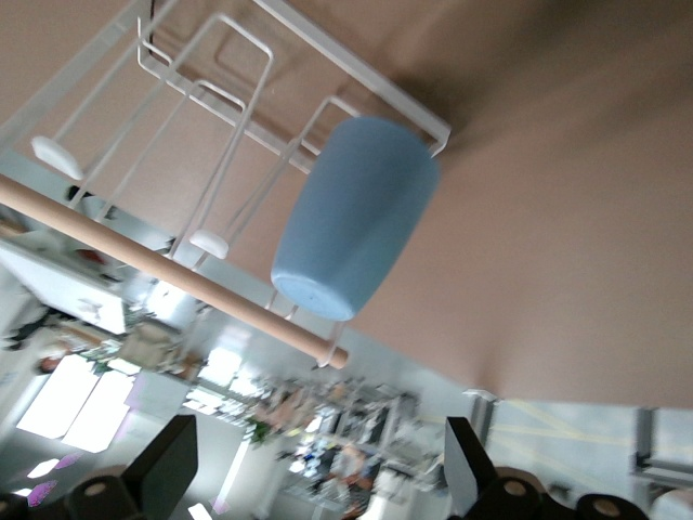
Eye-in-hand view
Distance of the light blue cup at <355, 217> from camera < 30 cm? Reply YES or NO.
YES
Seen from the camera, which is farther off, the spot at pixel <596, 231> or the spot at pixel <378, 260>?
spot at pixel <596, 231>
Say the depth of the spot at pixel <121, 49>. (in cm) Number only.
33.9
The spot at pixel <404, 36> — depth, in cm? Number only.
24.6
